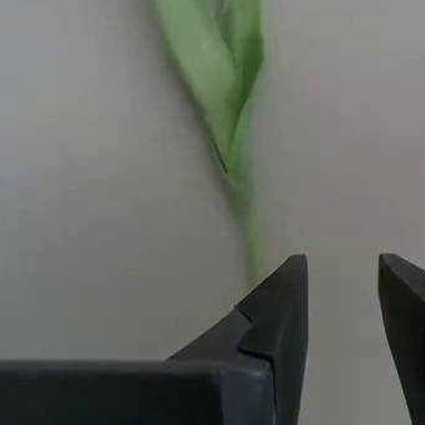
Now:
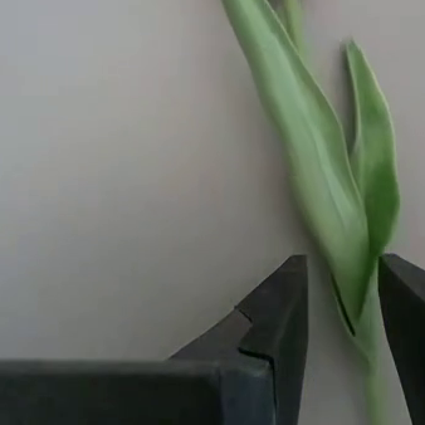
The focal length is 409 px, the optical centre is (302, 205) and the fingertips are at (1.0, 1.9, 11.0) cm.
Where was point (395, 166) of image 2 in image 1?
[263, 33]
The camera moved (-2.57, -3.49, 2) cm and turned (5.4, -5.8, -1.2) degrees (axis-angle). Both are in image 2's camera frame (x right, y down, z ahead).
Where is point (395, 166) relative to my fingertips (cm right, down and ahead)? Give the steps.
In image 1: (263, 33)
Lens distortion: small
Corrected for the turn = (263, 33) rotated by (-5.4, 5.8, 1.2) degrees = (308, 77)
Parallax in y = 77 − 166 = -89 px
Pixels from centre = 77 − 205 = -128 px
Depth = (focal length × move down − pixels from centre × move ahead) ÷ parallax = (409 × (-3.49) − (-128) × 2) ÷ (-89) = (-1427.41 − (-256)) ÷ (-89) = -1171.41 ÷ (-89) = 13.2 cm
Right of the camera = (x − centre x) × depth ÷ focal length = (395 − 302) × 13.2 ÷ 409 = 3.0 cm
Down from the camera = (y − centre y) × depth ÷ focal length = (166 − 205) × 13.2 ÷ 409 = -1.3 cm
Offset = (right, down, depth) − fingertips = (3.0, -1.3, 13.2) − (1.0, 1.9, 11.0) = (2.0, -3.2, 2.2) cm
Between the fingers? no
